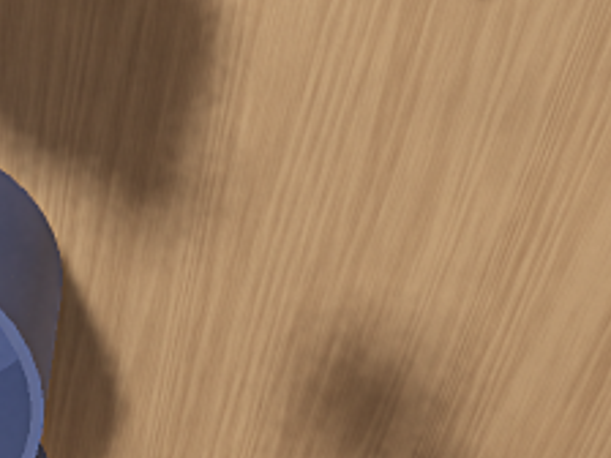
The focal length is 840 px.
### Work out how far point <85, 413> is from the camera's viewpoint.
[A] 46 centimetres [B] 10 centimetres [C] 17 centimetres [D] 28 centimetres
D

### Is it more than 10 centimetres from the camera to point <385, 69>?
[A] Yes [B] No
A

### Q: distance between point <385, 69> and point <448, 184>?
[A] 7 centimetres [B] 4 centimetres [C] 13 centimetres [D] 2 centimetres
B

### What depth does the camera see point <448, 184> at?
[A] 19 centimetres [B] 27 centimetres [C] 13 centimetres
B

### I want to know how far point <560, 353> is from point <339, 96>.
[A] 12 centimetres [B] 8 centimetres
A

### How far apart are point <225, 309> and point <426, 301> in real space, point to point?
[A] 6 centimetres [B] 55 centimetres [C] 13 centimetres [D] 27 centimetres
A

### How far is point <339, 96> from where the picture was taken?
[A] 25 centimetres [B] 5 centimetres [C] 56 centimetres [D] 12 centimetres
A

### So how far away from us is point <560, 353> in this picture?
[A] 53 centimetres [B] 30 centimetres
B

